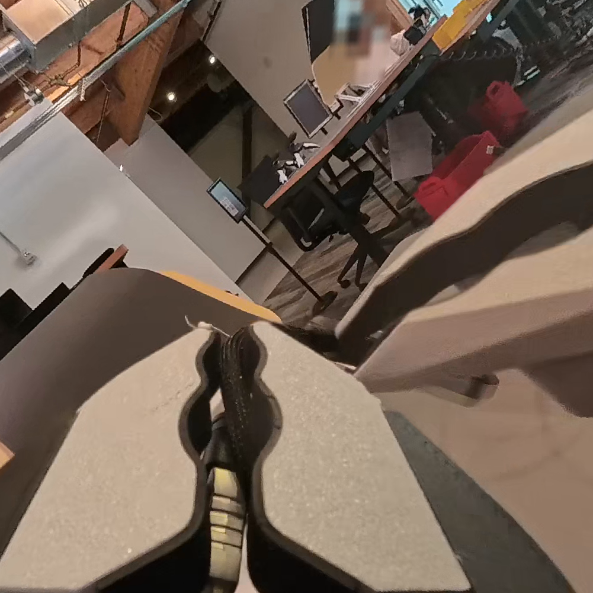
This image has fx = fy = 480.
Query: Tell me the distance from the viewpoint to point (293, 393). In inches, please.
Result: About 4 inches.
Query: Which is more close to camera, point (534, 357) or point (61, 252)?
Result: Point (534, 357).
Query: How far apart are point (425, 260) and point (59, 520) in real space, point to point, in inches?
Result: About 5 inches.
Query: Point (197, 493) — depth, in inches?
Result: About 3 inches.
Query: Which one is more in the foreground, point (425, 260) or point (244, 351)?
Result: Point (244, 351).
